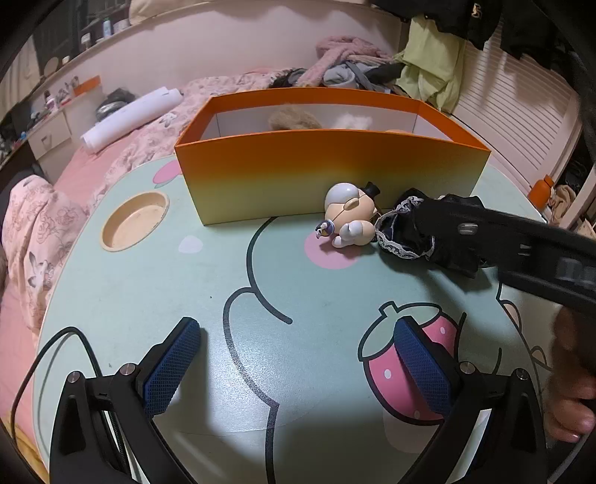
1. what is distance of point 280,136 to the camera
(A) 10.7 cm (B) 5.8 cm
A
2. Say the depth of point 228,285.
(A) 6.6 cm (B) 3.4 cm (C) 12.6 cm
C
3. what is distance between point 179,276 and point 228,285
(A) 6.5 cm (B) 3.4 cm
B
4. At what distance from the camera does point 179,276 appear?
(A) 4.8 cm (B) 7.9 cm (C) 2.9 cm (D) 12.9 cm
D
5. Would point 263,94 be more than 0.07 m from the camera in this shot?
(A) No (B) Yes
B
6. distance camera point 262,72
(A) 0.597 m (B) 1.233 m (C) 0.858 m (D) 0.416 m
C
